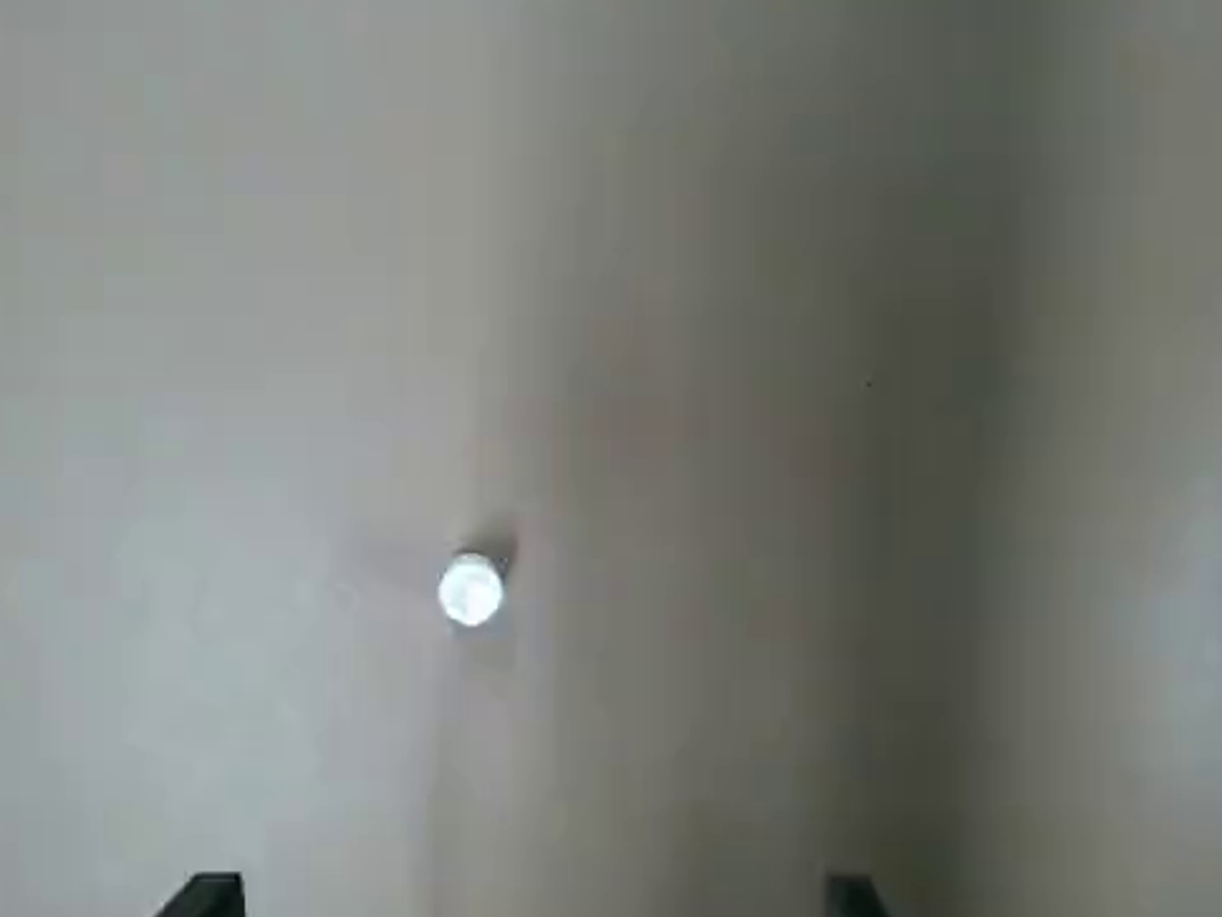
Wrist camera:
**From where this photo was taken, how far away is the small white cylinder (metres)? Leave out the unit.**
0.513

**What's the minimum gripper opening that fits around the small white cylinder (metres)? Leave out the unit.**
0.035

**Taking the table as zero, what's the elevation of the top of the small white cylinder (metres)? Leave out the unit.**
0.057

